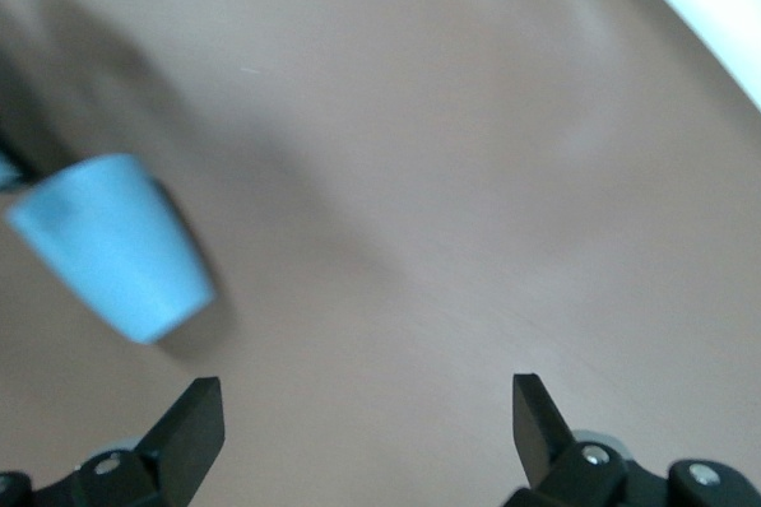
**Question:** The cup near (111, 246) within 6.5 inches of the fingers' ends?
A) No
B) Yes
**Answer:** A

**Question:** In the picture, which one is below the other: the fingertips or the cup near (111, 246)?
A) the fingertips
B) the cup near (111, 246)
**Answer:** A

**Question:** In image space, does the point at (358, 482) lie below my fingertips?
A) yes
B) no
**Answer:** A

